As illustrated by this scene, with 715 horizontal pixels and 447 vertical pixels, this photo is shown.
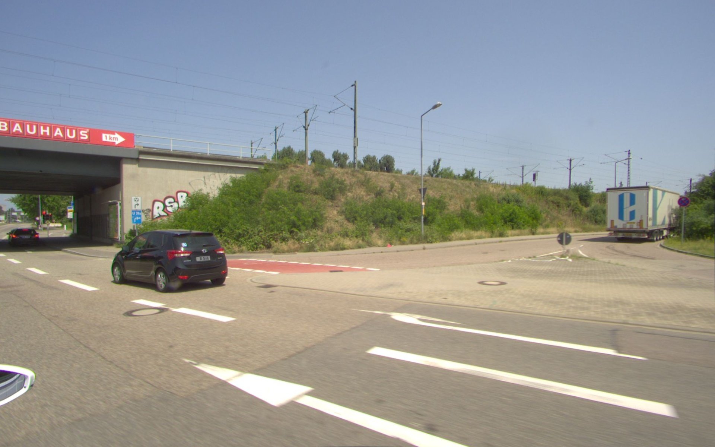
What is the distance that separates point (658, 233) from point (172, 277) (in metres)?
34.1

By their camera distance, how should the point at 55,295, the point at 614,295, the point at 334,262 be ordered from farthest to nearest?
the point at 334,262 → the point at 55,295 → the point at 614,295

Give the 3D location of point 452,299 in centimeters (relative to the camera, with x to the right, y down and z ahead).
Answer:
(215, 150, 830)

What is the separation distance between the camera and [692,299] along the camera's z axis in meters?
8.04

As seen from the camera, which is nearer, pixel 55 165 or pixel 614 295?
pixel 614 295

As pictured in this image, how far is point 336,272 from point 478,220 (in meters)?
24.2

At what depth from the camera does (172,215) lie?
24.2 m

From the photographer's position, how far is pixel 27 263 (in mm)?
16695

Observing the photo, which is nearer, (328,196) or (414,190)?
(328,196)

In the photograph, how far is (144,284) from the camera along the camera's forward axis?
1097 cm

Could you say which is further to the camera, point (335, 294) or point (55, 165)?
point (55, 165)

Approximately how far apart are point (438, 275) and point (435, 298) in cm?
419

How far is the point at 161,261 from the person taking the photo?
940cm

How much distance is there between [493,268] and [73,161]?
27.9 metres

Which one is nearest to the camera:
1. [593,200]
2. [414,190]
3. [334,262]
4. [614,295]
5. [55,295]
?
[614,295]

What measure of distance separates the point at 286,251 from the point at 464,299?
566 inches

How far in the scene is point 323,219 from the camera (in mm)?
23792

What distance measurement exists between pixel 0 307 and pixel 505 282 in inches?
470

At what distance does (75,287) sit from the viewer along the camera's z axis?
406 inches

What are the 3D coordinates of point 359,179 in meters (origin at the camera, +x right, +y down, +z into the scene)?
(0.17, -4.52, 33.58)

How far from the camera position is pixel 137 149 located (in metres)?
26.0

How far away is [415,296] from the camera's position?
341 inches

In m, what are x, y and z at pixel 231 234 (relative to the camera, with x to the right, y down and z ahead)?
(-7.71, 0.22, 22.20)
